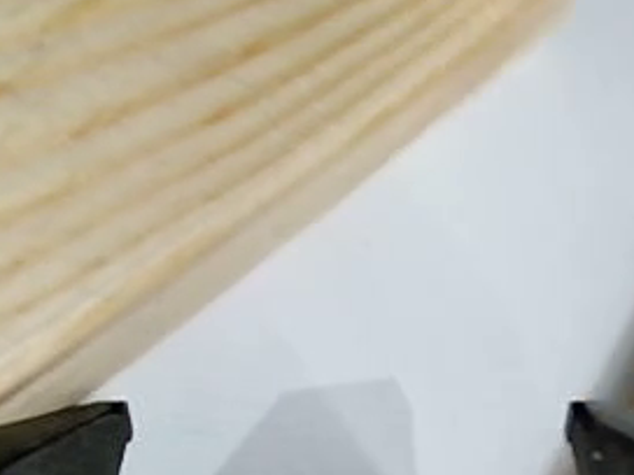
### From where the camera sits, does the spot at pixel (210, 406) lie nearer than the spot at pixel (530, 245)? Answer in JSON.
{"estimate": true}

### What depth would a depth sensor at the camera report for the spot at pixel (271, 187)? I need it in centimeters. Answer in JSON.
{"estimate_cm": 11.3}

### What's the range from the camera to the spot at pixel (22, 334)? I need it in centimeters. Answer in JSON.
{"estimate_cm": 8.6}

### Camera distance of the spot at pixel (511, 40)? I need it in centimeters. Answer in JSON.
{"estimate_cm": 16.4}

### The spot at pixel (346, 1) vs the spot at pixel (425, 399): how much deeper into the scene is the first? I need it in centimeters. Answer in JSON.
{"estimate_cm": 2.1}

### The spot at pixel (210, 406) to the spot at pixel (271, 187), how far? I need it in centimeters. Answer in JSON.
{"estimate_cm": 3.5}

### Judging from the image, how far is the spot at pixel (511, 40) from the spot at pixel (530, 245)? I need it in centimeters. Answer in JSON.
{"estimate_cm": 4.8}

